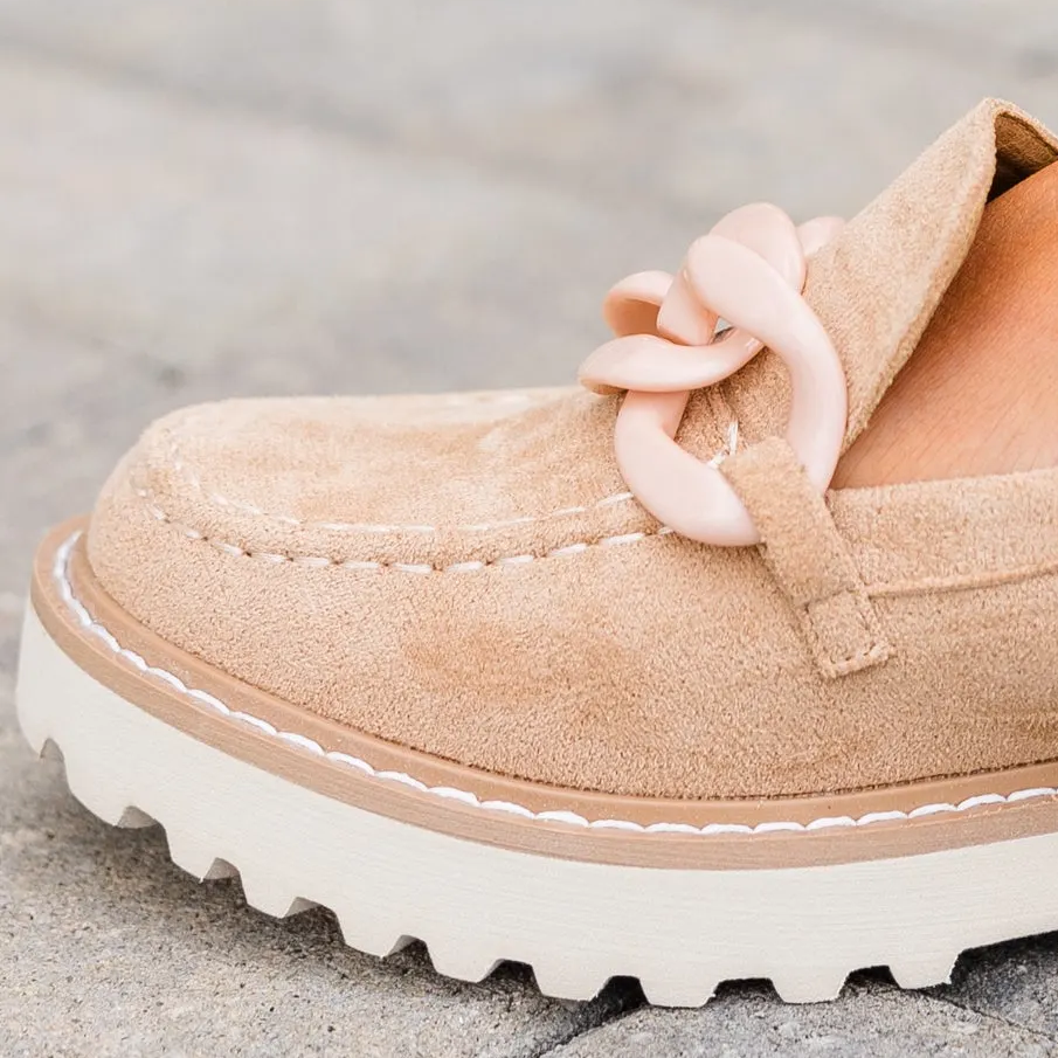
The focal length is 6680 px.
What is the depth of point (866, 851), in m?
0.828
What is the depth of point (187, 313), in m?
1.051
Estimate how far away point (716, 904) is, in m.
0.825
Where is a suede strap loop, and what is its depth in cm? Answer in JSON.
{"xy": [808, 561], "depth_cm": 81.7}
